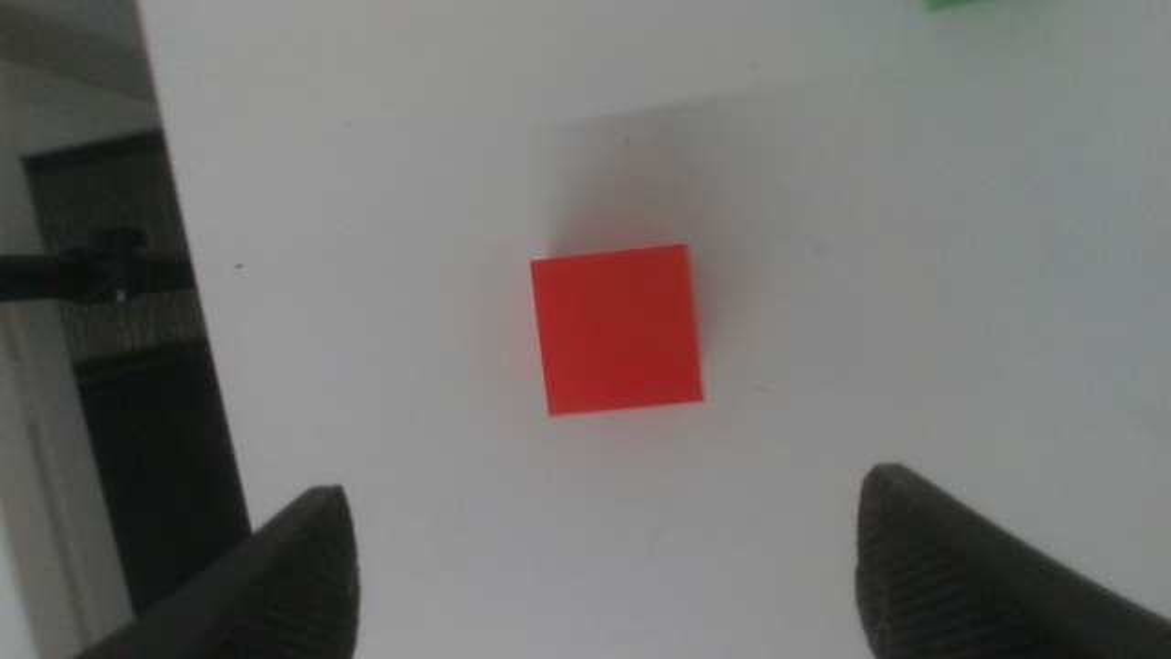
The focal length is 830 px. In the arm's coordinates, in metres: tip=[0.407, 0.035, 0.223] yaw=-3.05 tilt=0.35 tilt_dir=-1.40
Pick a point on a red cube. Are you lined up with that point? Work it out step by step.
Red cube: at (619, 330)
Going straight down, the gripper lands at: (616, 406)
Error right in the picture ≈ 0.003 m
Error up in the picture ≈ 0.029 m
Picture right, in the arm's axes = (cos(yaw), sin(yaw)) = (cos(-3.05), sin(-3.05)) = (-0.996, -0.091)
Picture up, in the arm's axes = (-sin(yaw), cos(yaw)) = (0.091, -0.996)
Move = error right · picture right + error up · picture up = 0.003 · (-0.996, -0.091) + 0.029 · (0.091, -0.996) = (0.000, -0.029) m
Goal = tip + move = (0.407, 0.035) + (0.000, -0.029) = (0.407, 0.006) m
Length of the move = √(0.000² + (-0.029)²) = 0.029 m
Lined up (within 0.02 m)? 0.029 ≥ 0.02, so no
